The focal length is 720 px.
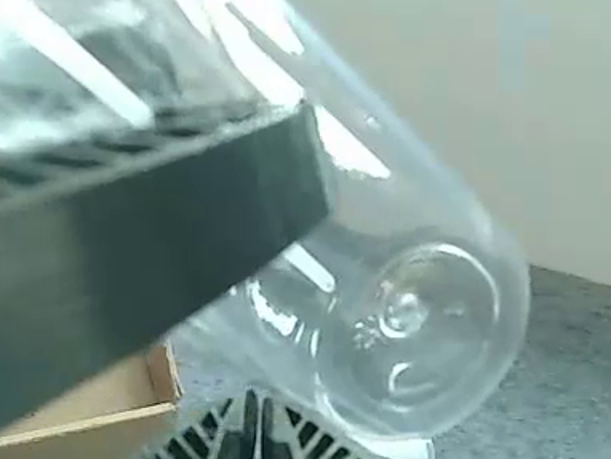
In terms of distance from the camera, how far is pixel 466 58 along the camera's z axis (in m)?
0.46

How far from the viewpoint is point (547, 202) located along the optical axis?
1.498 ft

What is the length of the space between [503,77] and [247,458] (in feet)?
1.25

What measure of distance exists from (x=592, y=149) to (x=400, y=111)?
0.414 ft

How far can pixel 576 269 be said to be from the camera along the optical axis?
0.46 metres

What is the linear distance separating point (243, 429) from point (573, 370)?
295 mm

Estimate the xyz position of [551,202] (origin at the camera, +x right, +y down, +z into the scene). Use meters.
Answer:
(0.155, -0.017, 0.455)

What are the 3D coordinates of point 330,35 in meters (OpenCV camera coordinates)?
(0.017, -0.132, 0.501)

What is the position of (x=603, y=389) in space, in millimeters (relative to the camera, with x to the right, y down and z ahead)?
(148, 79, 353)

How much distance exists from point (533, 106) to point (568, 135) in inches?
1.08

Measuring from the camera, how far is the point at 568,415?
1.098 ft

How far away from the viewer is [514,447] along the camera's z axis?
314mm

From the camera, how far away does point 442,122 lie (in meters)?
0.48

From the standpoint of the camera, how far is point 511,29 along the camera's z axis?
0.43 meters

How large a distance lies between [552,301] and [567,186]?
0.07 m

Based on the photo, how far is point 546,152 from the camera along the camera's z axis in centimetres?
44.7

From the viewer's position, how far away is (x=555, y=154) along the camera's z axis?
44.5cm
